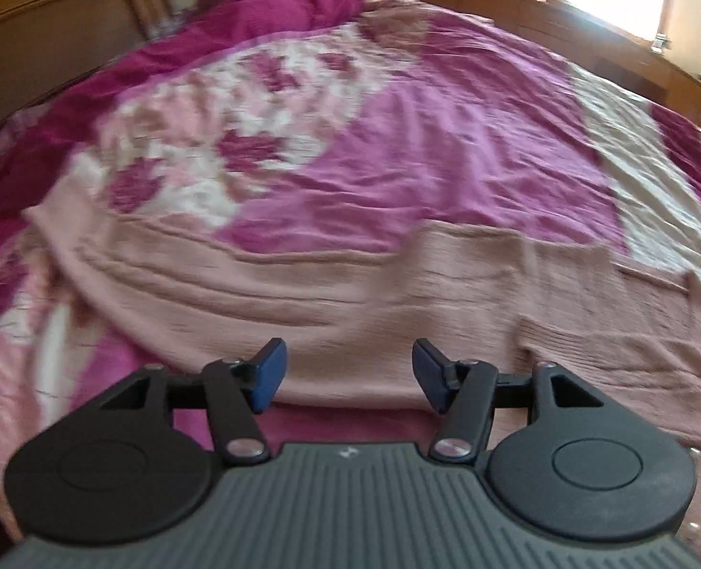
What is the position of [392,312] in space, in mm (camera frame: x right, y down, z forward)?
(28, 19, 233)

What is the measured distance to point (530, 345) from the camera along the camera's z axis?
0.226 m

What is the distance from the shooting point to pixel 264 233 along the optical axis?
1.004 feet

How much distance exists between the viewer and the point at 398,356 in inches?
8.72

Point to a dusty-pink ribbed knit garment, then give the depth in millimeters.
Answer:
(344, 289), 267 millimeters

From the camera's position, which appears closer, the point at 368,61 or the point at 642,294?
the point at 642,294

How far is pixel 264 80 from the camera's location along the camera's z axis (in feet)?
1.689

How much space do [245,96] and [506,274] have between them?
43.4cm

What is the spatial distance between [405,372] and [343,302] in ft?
0.230

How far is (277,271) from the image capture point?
27.6cm

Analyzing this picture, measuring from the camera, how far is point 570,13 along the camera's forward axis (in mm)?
1344

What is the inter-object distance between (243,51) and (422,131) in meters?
0.351

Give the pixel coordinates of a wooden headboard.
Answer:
(48,36)

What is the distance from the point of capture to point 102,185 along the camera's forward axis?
30.8cm

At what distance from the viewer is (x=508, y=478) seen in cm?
5.1

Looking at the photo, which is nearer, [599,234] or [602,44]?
[599,234]

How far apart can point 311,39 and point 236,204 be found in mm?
613

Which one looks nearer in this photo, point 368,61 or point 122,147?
point 122,147

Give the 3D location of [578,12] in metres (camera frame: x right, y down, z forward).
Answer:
(1.439, -1.655, 1.353)
